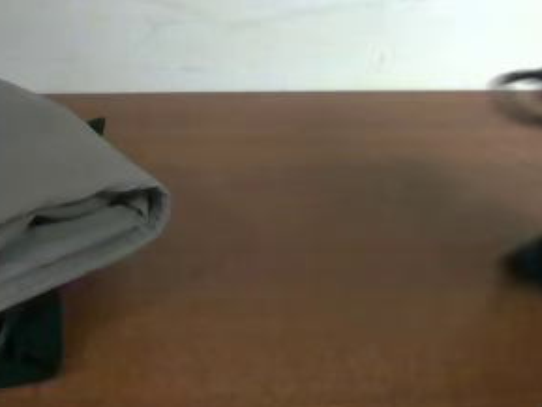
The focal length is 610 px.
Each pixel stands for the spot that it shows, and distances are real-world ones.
What distance is there between the spot at (443,280) and the spot at (75,327)? Tell me briefly.
Answer:
Roughly 0.220 m in a straight line.
How far into the scene is the spot at (310,239), counting from the camera? Tell me briefly.
Answer:
I'd estimate 0.410 m.
Which one is closer up, the spot at (355,222) or the spot at (75,327)? Tell me briefly.
Answer:
The spot at (75,327) is closer to the camera.
what depth is the spot at (235,81) at
Tell me briefly.
Answer:
0.626 m.
